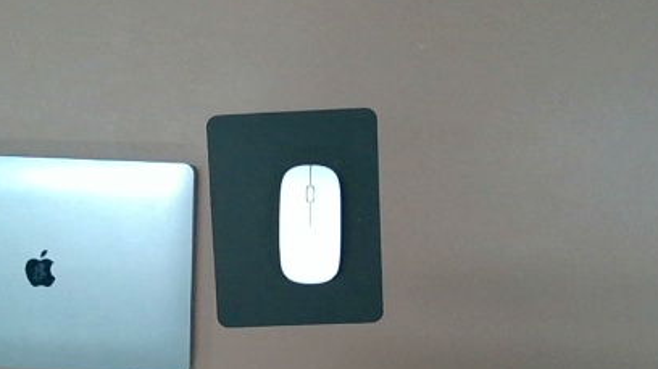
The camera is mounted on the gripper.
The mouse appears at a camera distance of 0.595 m.
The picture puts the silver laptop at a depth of 0.615 m.
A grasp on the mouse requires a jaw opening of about 0.058 m.
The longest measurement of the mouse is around 0.115 m.
